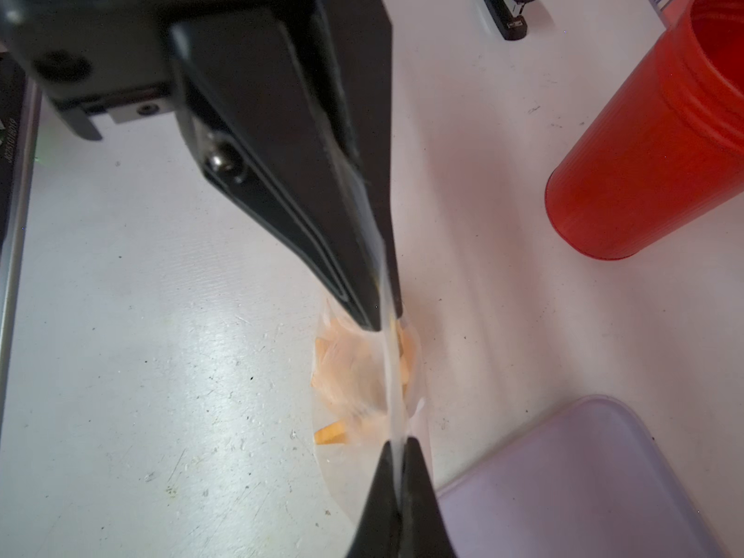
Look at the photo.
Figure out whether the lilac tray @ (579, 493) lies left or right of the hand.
Right
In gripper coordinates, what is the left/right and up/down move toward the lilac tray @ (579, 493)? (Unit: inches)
Right 5.1 inches, down 6.1 inches
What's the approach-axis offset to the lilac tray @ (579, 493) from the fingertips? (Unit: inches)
3.3 inches
